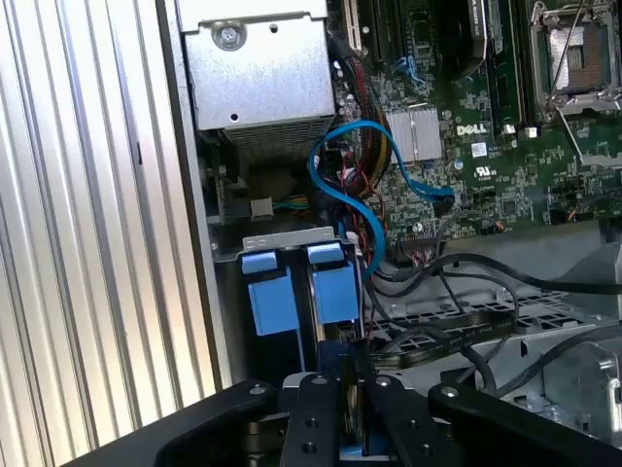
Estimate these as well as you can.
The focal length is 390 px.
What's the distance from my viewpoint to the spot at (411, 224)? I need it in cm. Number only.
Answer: 33.0
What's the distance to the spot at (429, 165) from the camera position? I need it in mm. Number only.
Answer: 326
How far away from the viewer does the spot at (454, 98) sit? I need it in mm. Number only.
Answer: 327
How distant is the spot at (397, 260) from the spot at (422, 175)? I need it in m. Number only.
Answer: 0.075
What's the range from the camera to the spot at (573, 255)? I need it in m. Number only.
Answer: 0.359
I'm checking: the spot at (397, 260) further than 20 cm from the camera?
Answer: Yep
